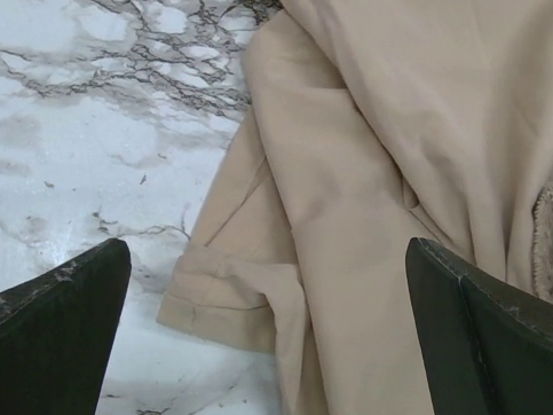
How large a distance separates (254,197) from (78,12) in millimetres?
173

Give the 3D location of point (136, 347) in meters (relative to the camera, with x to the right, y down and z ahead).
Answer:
(-0.082, 0.083, 0.300)

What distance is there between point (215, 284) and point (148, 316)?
0.052 m

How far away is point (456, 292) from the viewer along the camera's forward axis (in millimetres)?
106

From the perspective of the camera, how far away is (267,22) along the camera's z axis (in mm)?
349

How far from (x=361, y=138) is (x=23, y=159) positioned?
21.4cm

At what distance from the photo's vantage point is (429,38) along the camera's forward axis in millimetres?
338

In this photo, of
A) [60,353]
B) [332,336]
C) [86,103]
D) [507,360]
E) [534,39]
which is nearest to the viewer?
[507,360]

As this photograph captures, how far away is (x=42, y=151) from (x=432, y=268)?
26.6cm

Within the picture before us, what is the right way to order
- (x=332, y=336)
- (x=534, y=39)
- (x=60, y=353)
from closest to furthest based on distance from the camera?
1. (x=60, y=353)
2. (x=332, y=336)
3. (x=534, y=39)

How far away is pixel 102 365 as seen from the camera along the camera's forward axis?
5.10 inches

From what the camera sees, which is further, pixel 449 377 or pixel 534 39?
pixel 534 39

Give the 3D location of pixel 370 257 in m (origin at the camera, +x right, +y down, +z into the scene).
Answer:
(0.062, 0.033, 0.325)

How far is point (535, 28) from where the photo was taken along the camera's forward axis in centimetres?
34.9

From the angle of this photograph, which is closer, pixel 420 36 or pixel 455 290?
pixel 455 290

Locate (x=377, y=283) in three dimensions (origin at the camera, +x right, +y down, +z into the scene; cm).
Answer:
(6.6, 5.0, 32.4)

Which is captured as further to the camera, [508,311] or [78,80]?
[78,80]

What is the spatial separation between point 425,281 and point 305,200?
180mm

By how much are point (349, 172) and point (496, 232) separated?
106 mm

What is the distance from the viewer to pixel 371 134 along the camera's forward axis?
0.334 metres

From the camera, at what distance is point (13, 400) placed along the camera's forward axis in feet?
0.289

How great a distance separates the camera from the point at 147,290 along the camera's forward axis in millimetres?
308

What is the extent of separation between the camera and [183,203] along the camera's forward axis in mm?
324
